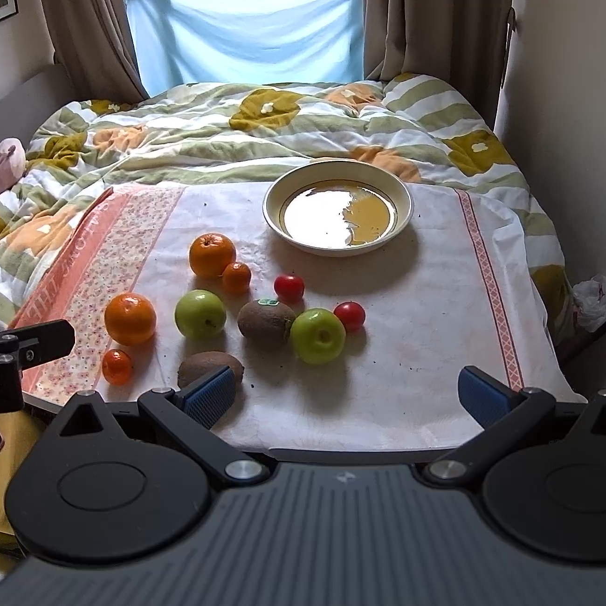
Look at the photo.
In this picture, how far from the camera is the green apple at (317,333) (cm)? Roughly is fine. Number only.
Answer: 31
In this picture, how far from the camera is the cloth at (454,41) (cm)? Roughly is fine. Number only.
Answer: 113
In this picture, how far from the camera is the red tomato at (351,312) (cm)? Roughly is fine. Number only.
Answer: 35
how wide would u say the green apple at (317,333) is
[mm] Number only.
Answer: 50
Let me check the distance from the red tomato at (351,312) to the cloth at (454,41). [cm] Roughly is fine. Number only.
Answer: 138
